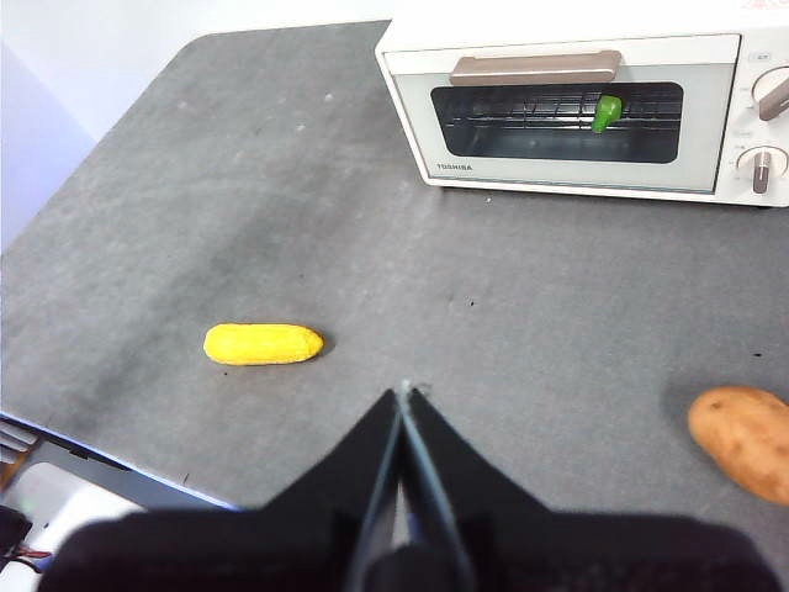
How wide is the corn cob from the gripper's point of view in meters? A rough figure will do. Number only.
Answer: 0.04
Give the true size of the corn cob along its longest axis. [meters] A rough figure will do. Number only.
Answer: 0.13
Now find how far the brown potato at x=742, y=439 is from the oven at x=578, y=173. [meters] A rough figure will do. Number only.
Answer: 0.28
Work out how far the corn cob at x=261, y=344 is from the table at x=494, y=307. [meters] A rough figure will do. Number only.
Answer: 0.24
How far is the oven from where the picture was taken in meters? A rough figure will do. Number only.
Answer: 0.55
